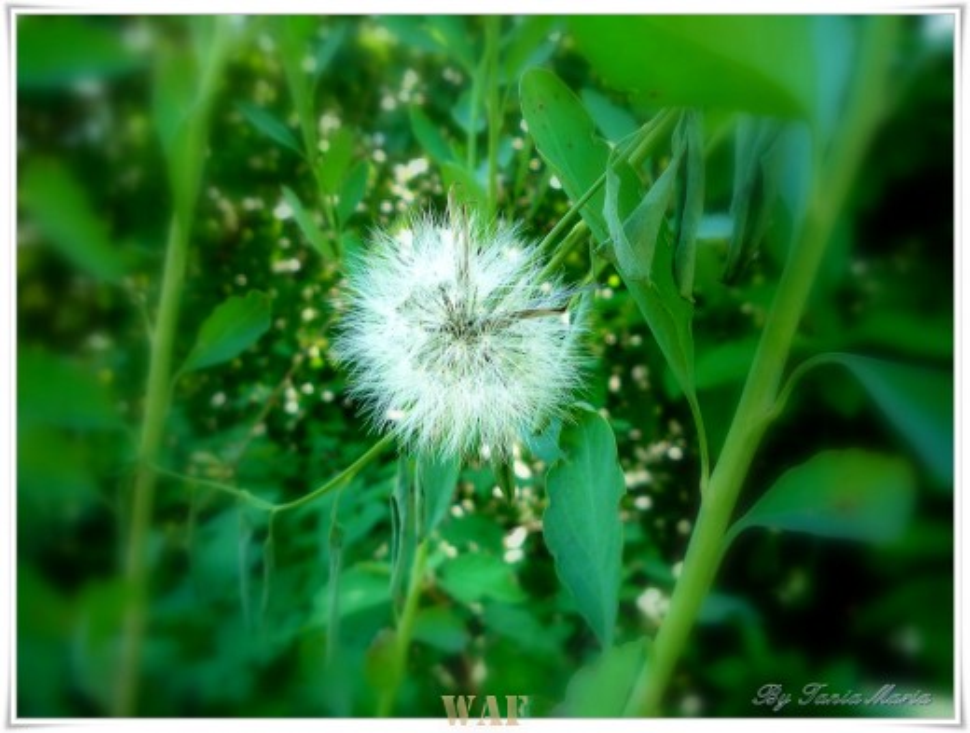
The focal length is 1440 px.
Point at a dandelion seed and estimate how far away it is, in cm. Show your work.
Position in the image: (457, 336)
Endpoints: (375, 241), (532, 428)
Size in pixels = sqrt((532 - 375)^2 + (428 - 241)^2) = 244 px
True size ≈ 4.2 cm
Distance = focal length * true size / size in pixels = 1440 * 4.2 / 244 = 24.8 cm
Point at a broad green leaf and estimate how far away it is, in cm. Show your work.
Position in the image: (706, 60)
Endpoints: (577, 43), (814, 71)
Size in pixels = sqrt((814 - 577)^2 + (71 - 43)^2) = 239 px
True size ≈ 3.4 cm
Distance = focal length * true size / size in pixels = 1440 * 3.4 / 239 = 20.5 cm
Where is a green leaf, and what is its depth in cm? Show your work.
Position in the image: (653, 271)
Endpoints: (610, 168), (698, 413)
Size in pixels = sqrt((698 - 610)^2 + (413 - 168)^2) = 260 px
True size ≈ 4.0 cm
Distance = focal length * true size / size in pixels = 1440 * 4.0 / 260 = 22.2 cm
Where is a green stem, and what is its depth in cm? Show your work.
Position in the image: (767, 372)
Endpoints: (644, 713), (890, 19)
Size in pixels = sqrt((890 - 644)^2 + (713 - 19)^2) = 736 px
True size ≈ 12.0 cm
Distance = focal length * true size / size in pixels = 1440 * 12.0 / 736 = 23.5 cm
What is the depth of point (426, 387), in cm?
25.2
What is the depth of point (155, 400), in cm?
29.5
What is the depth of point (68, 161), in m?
0.289
